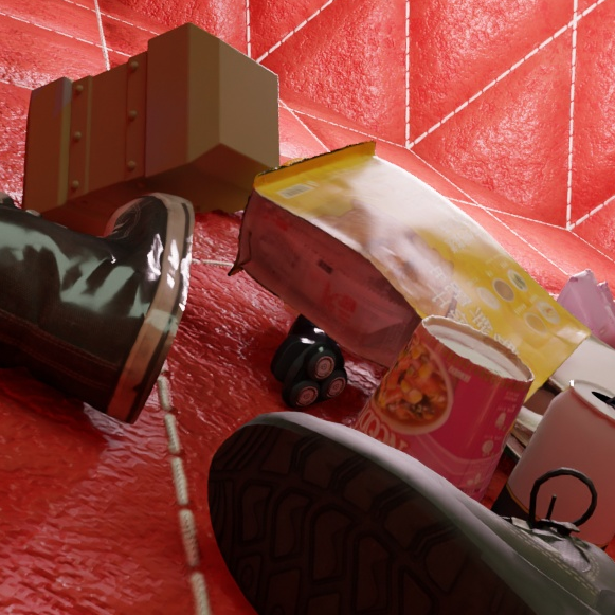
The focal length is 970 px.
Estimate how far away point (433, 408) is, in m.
0.497
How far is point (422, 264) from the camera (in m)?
0.634
